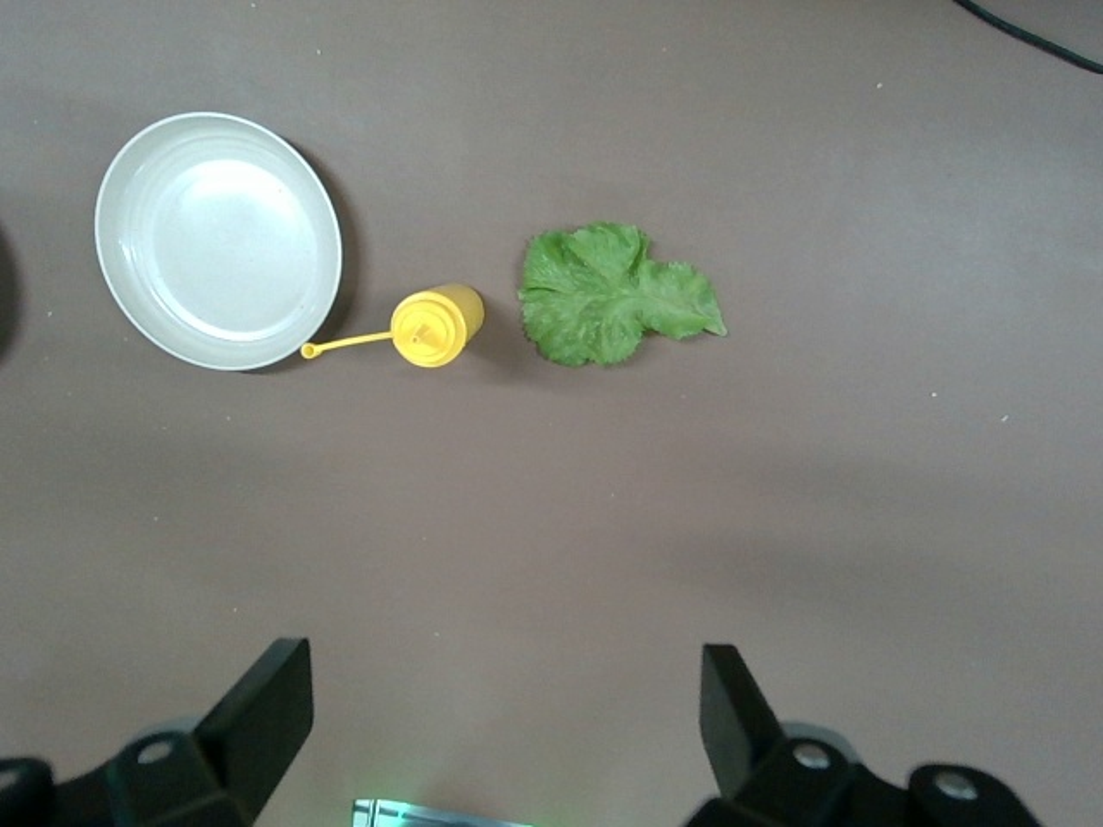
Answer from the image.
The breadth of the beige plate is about 200 millimeters.
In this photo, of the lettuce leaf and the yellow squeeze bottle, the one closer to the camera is the yellow squeeze bottle.
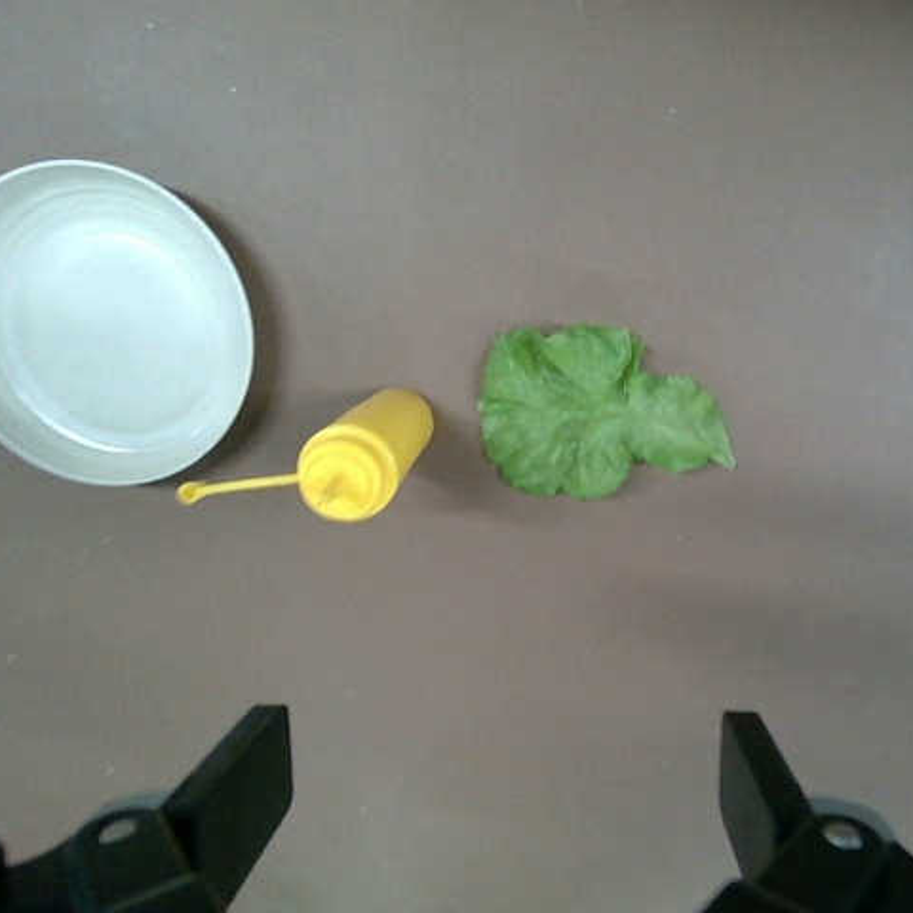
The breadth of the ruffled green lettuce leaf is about 106 millimeters.
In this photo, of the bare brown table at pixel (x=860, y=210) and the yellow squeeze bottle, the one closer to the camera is the yellow squeeze bottle.
